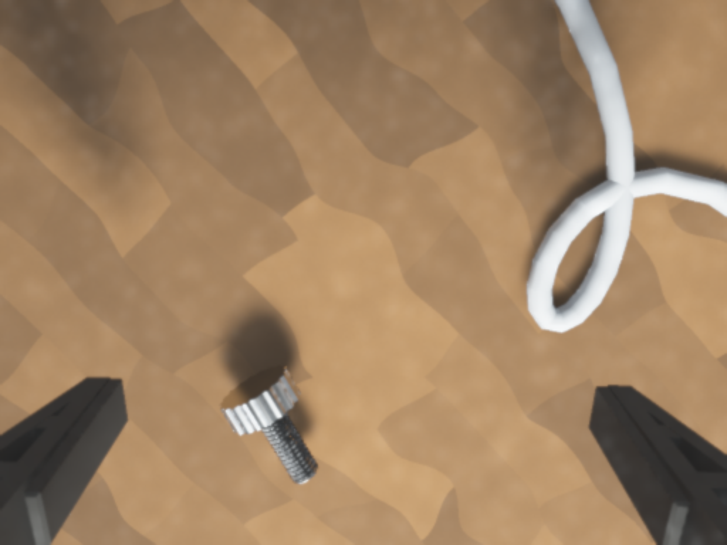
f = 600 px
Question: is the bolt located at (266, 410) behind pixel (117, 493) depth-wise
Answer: No

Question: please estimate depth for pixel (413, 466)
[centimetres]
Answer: 17.0cm

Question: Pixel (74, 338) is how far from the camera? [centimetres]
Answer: 15.6cm

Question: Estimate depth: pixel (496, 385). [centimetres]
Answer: 16.6cm

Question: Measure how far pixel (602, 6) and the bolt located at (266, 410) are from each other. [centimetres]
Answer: 12.8cm

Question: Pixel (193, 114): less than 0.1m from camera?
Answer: No

